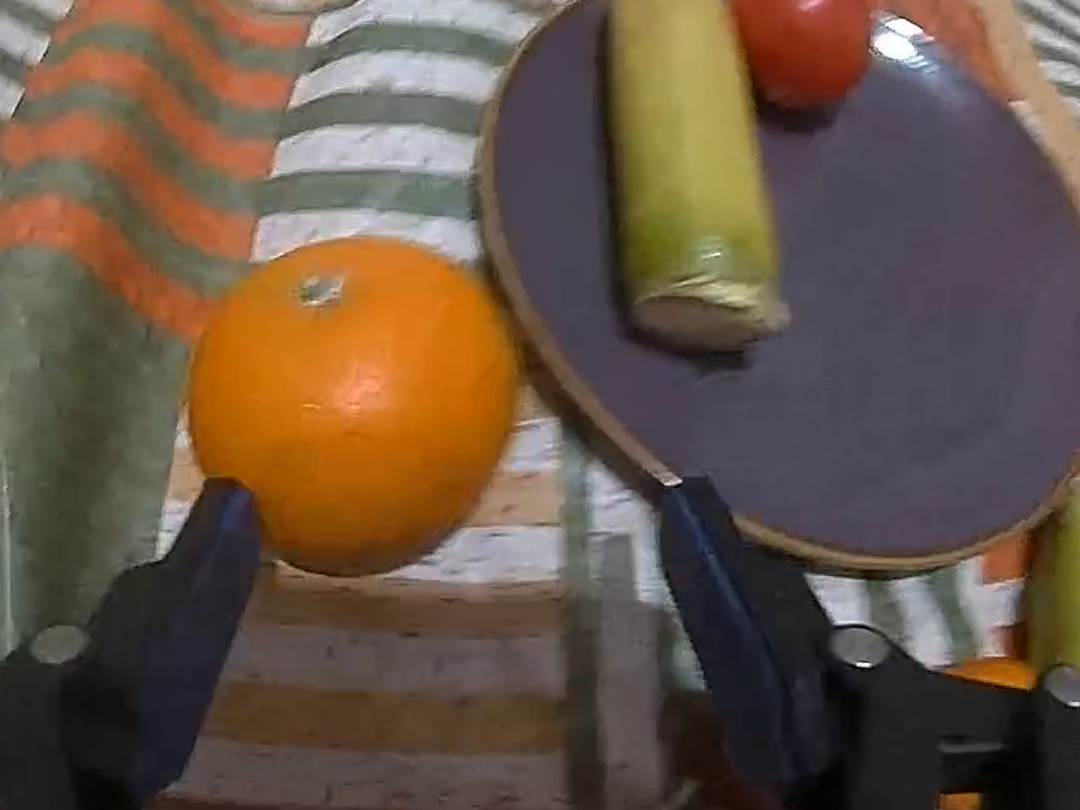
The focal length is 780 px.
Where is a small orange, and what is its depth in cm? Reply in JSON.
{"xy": [351, 376], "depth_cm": 11.9}
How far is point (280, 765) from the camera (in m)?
0.12
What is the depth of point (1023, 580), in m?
0.15
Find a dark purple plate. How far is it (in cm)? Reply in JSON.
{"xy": [925, 405], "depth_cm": 17.2}
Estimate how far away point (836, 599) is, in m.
0.14
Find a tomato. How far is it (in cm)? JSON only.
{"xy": [799, 14], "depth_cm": 19.3}
